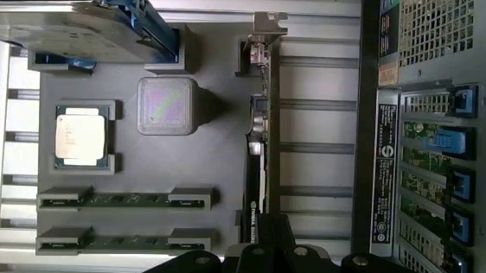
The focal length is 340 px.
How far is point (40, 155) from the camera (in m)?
0.306
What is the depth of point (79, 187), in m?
0.301
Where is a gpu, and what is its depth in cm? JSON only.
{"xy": [258, 136], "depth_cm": 23.7}
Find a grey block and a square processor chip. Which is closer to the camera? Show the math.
Grey block: pixel (166, 105), depth ≈ 16.7 cm
Square processor chip: pixel (80, 136), depth ≈ 29.1 cm
Compare the depths: 16.7 < 29.1
Closer: grey block
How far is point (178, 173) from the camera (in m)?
0.305
